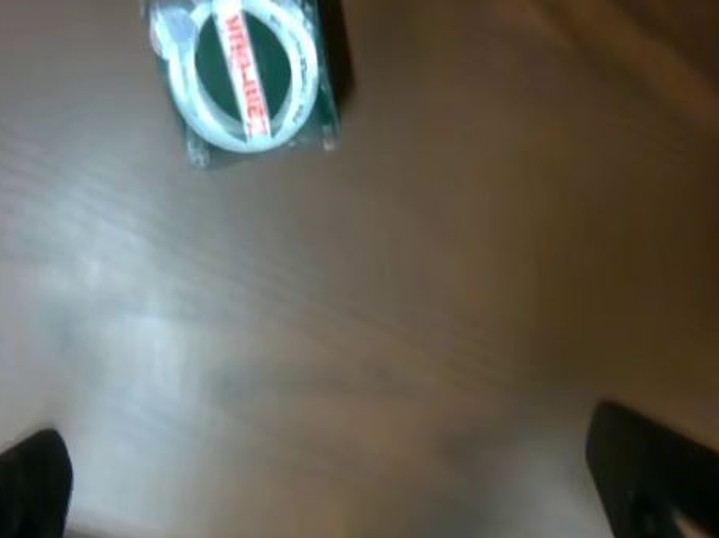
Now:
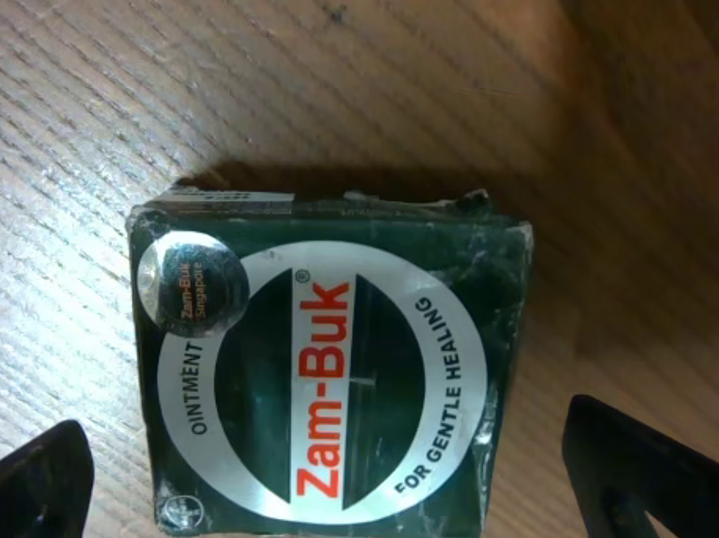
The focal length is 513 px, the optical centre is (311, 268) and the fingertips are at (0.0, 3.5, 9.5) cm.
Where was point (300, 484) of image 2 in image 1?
[249, 130]
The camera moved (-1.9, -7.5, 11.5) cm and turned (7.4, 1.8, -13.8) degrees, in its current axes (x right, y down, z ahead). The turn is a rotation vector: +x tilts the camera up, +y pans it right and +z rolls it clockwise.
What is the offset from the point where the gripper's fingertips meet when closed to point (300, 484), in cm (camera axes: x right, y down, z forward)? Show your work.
In image 1: (249, 130)
Lens distortion: small
Without the rotation = (249, 130) rotated by (-7.4, -1.8, 13.8) degrees = (261, 186)
Disparity in y = 186 - 484 = -298 px
Pixels from centre = 186 - 268 = -82 px
Depth = (focal length * move down - pixels from centre * move ahead) / disparity = (513 * (-7.5) - (-82) * 11.5) / (-298) = (-3847.5 - (-943)) / (-298) = -2904.5 / (-298) = 9.7 cm
Right of the camera = (x - centre x) * depth / focal length = (300 - 311) * 9.7 / 513 = -0.2 cm
Down from the camera = (y - centre y) * depth / focal length = (484 - 268) * 9.7 / 513 = 4.1 cm
Offset = (right, down, depth) - fingertips = (-0.2, 4.1, 9.7) - (0.0, 3.5, 9.5) = (-0.2, 0.6, 0.2) cm
Would closing now pinch that exact spot? yes
